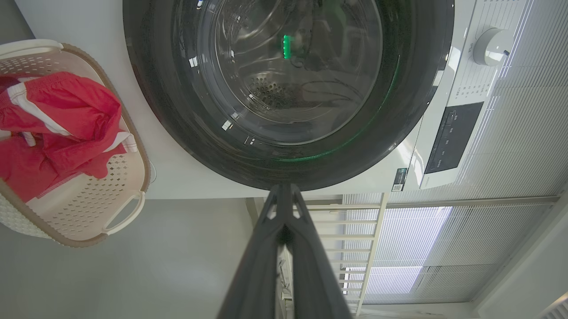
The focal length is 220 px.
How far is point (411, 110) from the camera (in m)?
0.337
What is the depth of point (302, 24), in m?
0.355
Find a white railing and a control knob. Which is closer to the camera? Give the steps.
White railing: pixel (349, 237), depth ≈ 176.6 cm
Control knob: pixel (490, 44), depth ≈ 31.5 cm
Depths: 31.5 < 176.6
Closer: control knob
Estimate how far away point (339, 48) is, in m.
0.355
